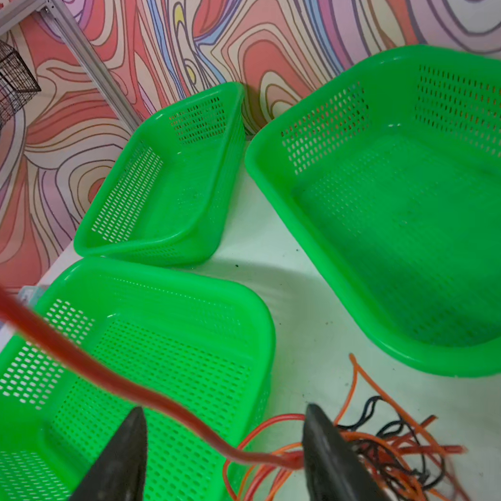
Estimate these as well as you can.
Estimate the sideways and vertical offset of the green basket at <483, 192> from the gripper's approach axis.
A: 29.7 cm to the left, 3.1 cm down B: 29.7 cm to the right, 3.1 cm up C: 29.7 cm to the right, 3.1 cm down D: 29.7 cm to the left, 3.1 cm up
C
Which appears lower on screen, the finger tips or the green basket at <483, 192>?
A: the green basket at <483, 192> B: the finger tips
B
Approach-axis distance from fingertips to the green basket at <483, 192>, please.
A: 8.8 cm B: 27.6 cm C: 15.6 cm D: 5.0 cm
B
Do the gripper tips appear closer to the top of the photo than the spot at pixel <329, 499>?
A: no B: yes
B
